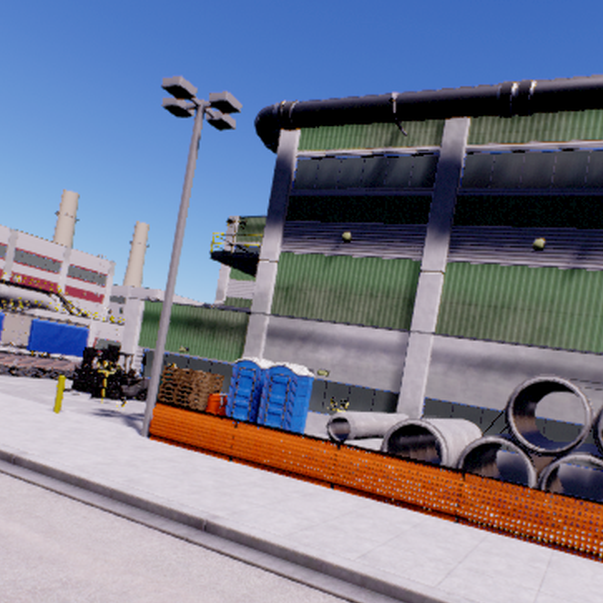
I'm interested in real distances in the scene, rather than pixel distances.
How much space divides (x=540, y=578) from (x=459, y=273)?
14672 millimetres

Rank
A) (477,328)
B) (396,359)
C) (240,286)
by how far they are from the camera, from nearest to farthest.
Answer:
(477,328), (396,359), (240,286)

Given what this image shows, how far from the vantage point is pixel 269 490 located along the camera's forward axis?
36.0 ft

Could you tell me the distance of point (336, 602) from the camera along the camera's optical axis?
254 inches

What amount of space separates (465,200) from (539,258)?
12.6 feet

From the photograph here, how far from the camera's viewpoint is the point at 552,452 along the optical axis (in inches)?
482

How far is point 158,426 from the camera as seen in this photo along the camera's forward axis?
1506 centimetres

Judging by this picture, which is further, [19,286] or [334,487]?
[19,286]

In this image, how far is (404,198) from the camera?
75.1 ft

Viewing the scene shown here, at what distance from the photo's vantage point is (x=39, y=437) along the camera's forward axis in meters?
13.1

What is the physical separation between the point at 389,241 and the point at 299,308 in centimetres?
500

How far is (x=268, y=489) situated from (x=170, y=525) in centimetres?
306

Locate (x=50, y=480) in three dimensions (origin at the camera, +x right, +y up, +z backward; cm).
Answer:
(-469, -343, -1012)

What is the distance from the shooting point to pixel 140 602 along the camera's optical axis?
19.1 ft

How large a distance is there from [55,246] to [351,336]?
70660mm

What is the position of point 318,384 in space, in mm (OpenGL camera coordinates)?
(808, -3762, -23321)

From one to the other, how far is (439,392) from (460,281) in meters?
4.50

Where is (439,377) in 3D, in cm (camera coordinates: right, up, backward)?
(553, -308, -2049)

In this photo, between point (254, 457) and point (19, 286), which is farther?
point (19, 286)

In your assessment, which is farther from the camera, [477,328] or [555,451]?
[477,328]

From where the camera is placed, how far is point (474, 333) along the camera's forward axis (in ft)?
66.2

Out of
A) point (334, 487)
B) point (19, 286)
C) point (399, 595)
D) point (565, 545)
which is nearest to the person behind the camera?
point (399, 595)

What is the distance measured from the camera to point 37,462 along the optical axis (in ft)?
34.8
